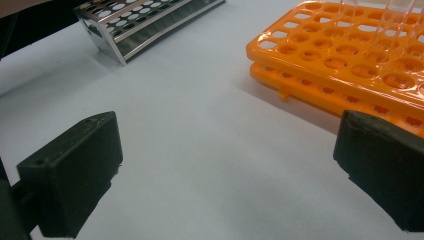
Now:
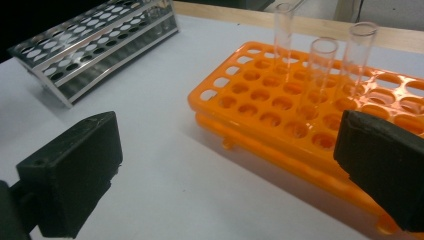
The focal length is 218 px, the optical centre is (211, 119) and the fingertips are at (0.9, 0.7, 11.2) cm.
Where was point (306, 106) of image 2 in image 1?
[375, 52]
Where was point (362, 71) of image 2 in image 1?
out of view
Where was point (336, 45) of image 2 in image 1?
out of view
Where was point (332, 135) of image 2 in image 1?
[406, 75]
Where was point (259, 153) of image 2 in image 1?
[317, 102]
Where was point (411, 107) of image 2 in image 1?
out of view
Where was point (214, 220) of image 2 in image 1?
[269, 160]
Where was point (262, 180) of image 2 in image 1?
[319, 128]
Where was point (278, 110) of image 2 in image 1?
[343, 55]
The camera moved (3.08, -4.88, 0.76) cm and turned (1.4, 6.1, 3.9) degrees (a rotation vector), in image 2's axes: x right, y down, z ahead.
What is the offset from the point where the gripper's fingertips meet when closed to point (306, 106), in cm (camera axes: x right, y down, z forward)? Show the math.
Match in image 1: (375, 52)
Lens distortion: small
Without the rotation = (375, 52) rotated by (-1.4, -6.1, -3.9) degrees = (336, 53)
Parallax in y = 53 - 106 = -53 px
Pixels from centre = 53 - 119 = -66 px
Depth = (focal length * move down - pixels from centre * move ahead) / parallax = (218 * (-4.88) - (-66) * 0.76) / (-53) = (-1063.84 - (-50.16)) / (-53) = -1013.68 / (-53) = 19.1 cm
Right of the camera = (x - centre x) * depth / focal length = (306 - 211) * 19.1 / 218 = 8.3 cm
Down from the camera = (y - centre y) * depth / focal length = (106 - 119) * 19.1 / 218 = -1.1 cm
Offset = (right, down, depth) - fingertips = (8.3, -1.1, 19.1) - (0.9, 0.7, 11.2) = (7.4, -1.8, 7.9) cm
Would the fingertips close on that exact spot? no
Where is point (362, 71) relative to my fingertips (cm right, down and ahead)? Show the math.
Match in image 1: out of view, so can't triangulate
Depth: about 15.4 cm
Right of the camera: about 10.8 cm
Down from the camera: about -3.5 cm
Offset = (right, down, depth) - fingertips = (10.8, -3.5, 15.4) - (0.9, 0.7, 11.2) = (9.9, -4.2, 4.2) cm
Would the fingertips close on that exact spot? no
